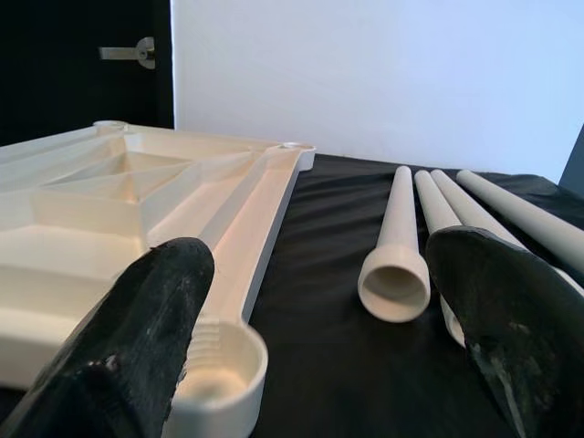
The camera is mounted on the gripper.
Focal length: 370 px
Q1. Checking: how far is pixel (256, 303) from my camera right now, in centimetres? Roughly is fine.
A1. around 25 cm

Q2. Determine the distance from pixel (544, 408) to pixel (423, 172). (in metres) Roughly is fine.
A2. around 0.52 m

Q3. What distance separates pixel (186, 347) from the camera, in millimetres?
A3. around 83 mm

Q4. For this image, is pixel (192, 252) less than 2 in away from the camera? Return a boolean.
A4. false

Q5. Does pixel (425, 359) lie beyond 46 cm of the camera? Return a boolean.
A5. false

